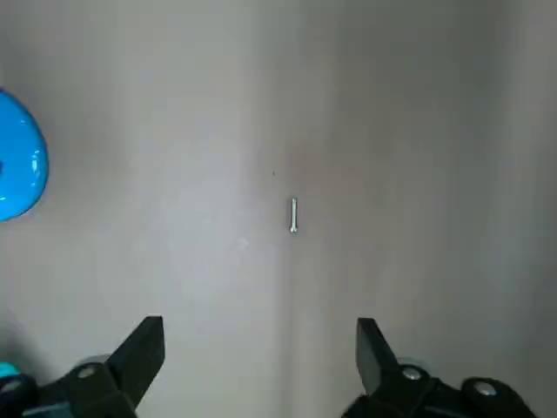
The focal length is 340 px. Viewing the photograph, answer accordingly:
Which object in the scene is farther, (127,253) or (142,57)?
(127,253)

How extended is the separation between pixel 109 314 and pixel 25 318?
0.098 metres

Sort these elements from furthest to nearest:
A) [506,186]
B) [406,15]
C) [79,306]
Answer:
[79,306], [506,186], [406,15]

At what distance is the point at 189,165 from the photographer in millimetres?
339

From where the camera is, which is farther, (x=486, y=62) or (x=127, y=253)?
(x=127, y=253)

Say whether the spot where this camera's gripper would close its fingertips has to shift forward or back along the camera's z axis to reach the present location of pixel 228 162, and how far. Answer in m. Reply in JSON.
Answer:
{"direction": "forward", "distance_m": 0.182}

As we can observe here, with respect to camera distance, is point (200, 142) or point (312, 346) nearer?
point (200, 142)

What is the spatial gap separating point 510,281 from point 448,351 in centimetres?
10.5

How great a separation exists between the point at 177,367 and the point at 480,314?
0.355 m

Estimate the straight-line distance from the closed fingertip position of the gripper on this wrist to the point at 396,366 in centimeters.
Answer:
6.9

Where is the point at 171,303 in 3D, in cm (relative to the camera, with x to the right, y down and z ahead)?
(-12.2, 10.1, 37.8)

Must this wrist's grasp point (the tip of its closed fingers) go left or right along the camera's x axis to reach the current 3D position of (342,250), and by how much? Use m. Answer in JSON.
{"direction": "right", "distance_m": 0.075}

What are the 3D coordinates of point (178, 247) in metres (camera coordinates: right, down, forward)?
(-0.108, 0.036, 0.361)

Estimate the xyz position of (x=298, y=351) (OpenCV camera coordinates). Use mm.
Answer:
(22, 160, 391)

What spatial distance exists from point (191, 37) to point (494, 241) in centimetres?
36.7

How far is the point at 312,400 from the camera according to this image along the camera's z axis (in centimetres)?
40.8

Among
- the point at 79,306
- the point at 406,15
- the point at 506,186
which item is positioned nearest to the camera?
the point at 406,15

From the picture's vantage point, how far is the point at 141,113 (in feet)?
1.075

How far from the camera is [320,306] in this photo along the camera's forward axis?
37.7 centimetres

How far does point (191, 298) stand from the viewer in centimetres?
37.6

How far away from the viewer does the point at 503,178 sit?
13.36 inches

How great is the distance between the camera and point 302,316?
14.95 inches

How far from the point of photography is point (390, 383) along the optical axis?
9.4 cm

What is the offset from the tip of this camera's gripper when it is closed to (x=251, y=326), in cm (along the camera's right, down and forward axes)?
(-2.5, 7.7, 22.8)

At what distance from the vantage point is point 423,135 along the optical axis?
330 millimetres

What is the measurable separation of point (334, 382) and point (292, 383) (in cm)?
5.0

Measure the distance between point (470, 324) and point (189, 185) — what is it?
347 mm
